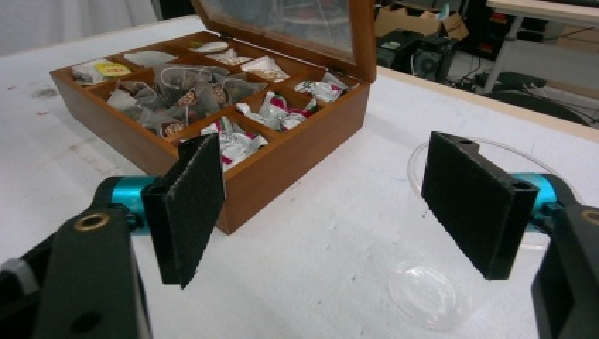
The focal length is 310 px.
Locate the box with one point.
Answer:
(283, 175)

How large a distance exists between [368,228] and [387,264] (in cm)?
3.3

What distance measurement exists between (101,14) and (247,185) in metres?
1.77

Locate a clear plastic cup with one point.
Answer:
(430,290)

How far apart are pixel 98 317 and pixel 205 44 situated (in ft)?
1.27

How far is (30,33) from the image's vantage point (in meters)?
1.35

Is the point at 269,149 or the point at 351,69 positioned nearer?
the point at 269,149

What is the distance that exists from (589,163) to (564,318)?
33.3 centimetres

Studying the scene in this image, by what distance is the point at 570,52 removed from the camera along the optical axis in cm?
135.4

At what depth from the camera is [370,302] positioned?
0.18 metres

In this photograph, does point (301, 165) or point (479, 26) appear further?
point (479, 26)

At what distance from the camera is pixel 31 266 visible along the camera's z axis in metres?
0.06

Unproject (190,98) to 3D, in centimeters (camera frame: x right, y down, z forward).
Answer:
(-9.7, -6.3, 27.1)

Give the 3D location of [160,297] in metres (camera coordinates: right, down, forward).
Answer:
(-0.084, 0.078, 0.184)

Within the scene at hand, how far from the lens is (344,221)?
0.769 ft

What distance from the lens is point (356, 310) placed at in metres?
0.18

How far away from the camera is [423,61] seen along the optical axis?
1.58 meters

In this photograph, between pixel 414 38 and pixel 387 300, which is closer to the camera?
pixel 387 300

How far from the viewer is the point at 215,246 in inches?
8.40
